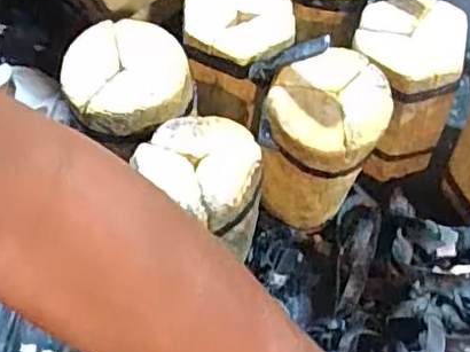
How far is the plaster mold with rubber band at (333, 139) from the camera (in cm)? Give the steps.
Endpoints: (324, 50), (324, 225)
Actual size ~ 14.0 cm
Size in the image = 225 - 50 = 175 px
Focal length ~ 660 px
Depth = focal length * actual size / size in the image = 660 * 14.0 / 175 = 52.8 cm
